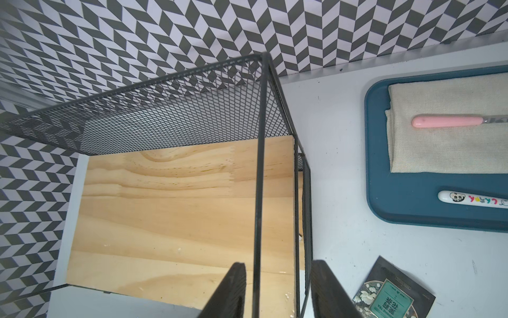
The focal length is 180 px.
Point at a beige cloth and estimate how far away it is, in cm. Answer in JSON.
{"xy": [470, 149], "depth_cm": 26.7}
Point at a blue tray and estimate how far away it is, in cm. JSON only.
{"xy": [403, 200], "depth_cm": 28.2}
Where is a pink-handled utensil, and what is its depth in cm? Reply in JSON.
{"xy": [422, 122], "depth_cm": 28.6}
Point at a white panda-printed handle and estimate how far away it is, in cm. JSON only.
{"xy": [457, 198], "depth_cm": 25.5}
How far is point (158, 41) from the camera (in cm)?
31.3
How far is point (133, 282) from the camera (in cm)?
20.2
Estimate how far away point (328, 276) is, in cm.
7.6
